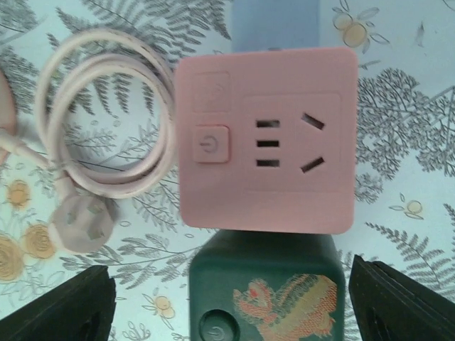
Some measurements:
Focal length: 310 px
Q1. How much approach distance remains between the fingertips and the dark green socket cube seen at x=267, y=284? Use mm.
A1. ~7 mm

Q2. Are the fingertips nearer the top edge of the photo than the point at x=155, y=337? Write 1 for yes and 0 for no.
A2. 1

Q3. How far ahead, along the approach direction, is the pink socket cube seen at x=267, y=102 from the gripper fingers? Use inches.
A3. ~1.0 in

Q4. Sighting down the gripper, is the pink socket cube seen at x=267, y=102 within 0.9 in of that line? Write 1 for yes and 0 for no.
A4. 0

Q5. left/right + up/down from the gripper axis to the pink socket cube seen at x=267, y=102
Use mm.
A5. 9 mm to the right / 50 mm up

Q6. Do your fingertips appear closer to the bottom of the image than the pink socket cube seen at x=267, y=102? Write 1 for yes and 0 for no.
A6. 1

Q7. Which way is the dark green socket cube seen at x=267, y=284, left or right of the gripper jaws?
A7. Right

